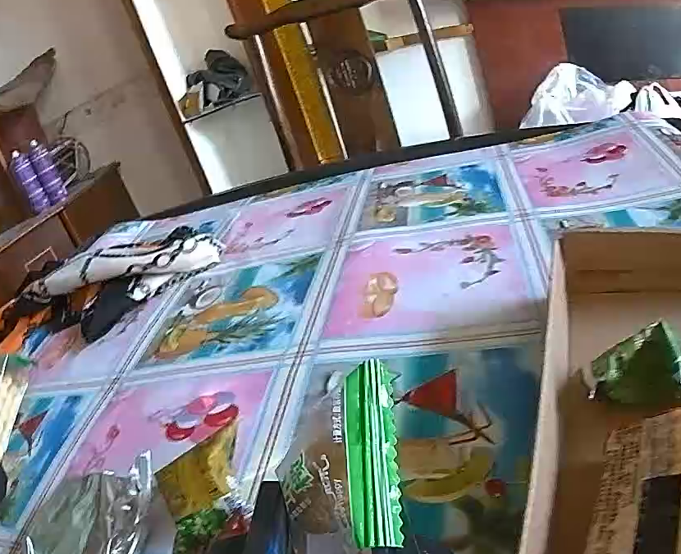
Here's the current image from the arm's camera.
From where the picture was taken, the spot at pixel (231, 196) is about 24.8 inches away.
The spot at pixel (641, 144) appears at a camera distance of 16.3 inches.
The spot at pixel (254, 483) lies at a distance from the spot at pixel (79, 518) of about 3.5 inches.
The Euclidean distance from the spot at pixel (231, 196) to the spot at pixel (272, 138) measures 38.1 inches.
